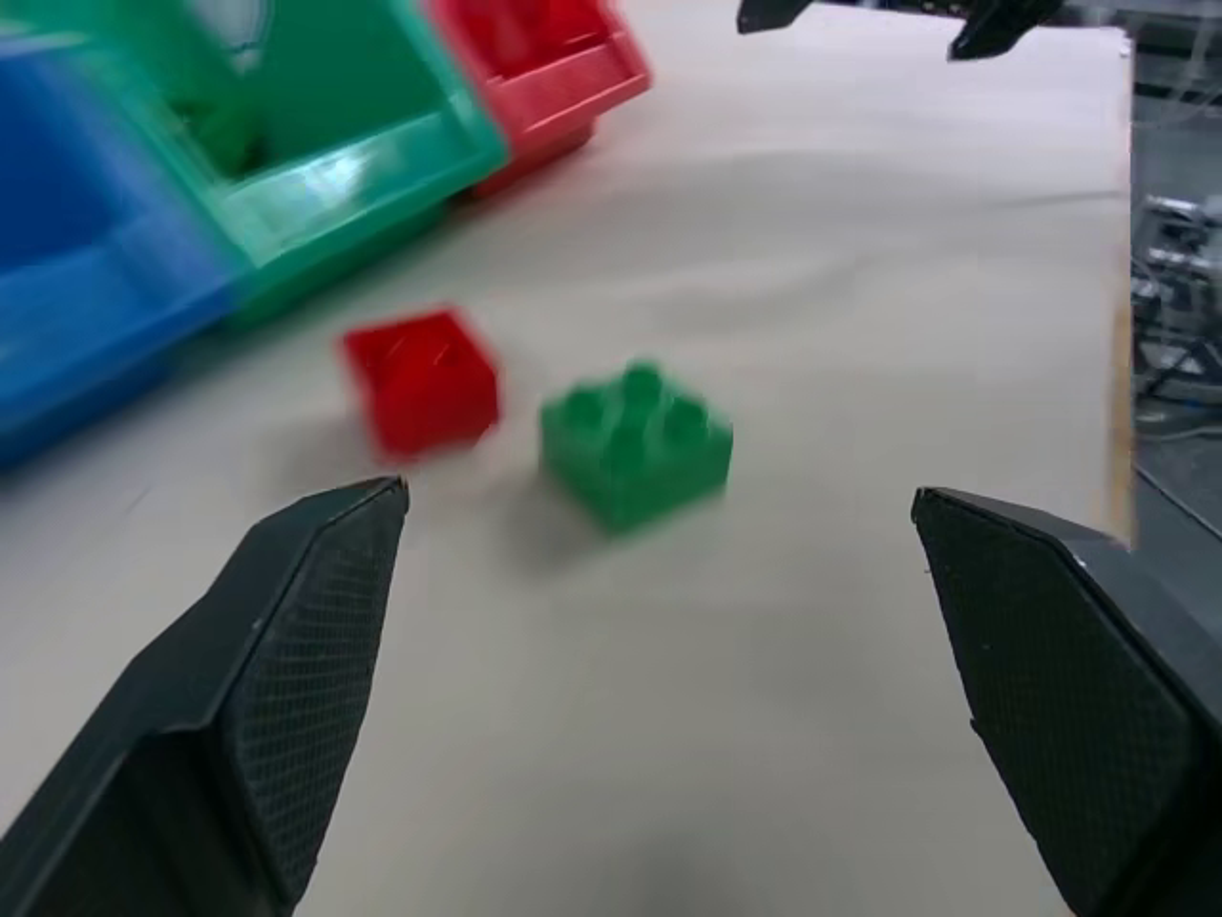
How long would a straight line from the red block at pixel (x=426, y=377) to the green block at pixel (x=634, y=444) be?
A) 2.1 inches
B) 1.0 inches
A)
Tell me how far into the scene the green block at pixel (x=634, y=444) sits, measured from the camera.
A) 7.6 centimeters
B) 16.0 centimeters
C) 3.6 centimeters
B)
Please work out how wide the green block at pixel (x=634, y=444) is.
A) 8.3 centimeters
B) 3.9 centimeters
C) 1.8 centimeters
B)
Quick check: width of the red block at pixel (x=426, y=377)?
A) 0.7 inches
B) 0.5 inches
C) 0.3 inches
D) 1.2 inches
D)
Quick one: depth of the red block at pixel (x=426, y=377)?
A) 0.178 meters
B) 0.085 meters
A)
